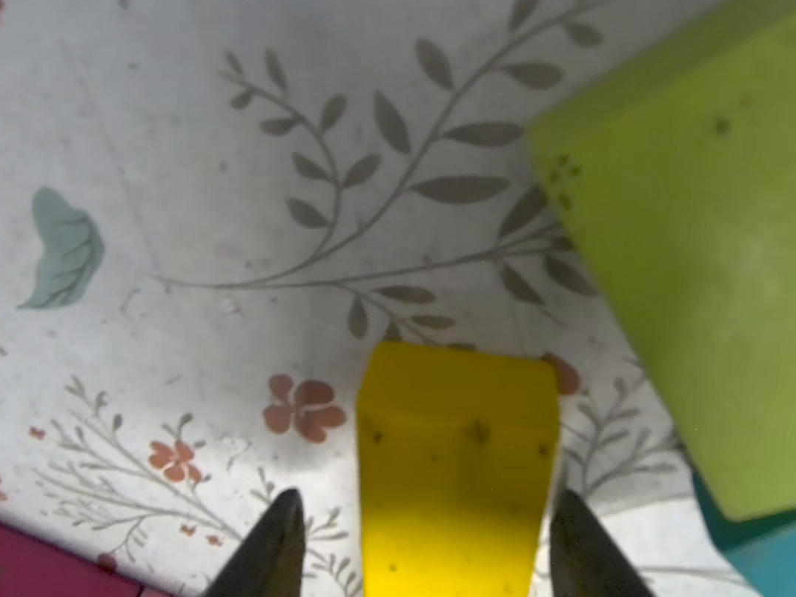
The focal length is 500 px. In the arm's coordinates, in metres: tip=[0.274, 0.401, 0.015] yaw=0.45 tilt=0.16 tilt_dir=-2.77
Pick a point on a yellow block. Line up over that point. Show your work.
Yellow block: pixel (457, 472)
Going straight down, the gripper lands at: (436, 516)
Gap right in the picture ≈ 0.005 m
Gap up in the picture ≈ 0.025 m
Picture right, in the arm's axes = (cos(yaw), sin(yaw)) = (cos(0.45), sin(0.45)) = (0.900, 0.435)
Picture up, in the arm's axes = (-sin(yaw), cos(yaw)) = (-0.435, 0.900)
Move = gap right × picture right + gap up × picture up = 0.005 × (0.900, 0.435) + 0.025 × (-0.435, 0.900) = (-0.006, 0.025) m
New position = tip + move = (0.274, 0.401) + (-0.006, 0.025) = (0.268, 0.426) m
Length of the move = √((-0.006)² + 0.025²) = 0.026 m
Already lined up (within 0.02 m)? 0.026 ≥ 0.02, so no
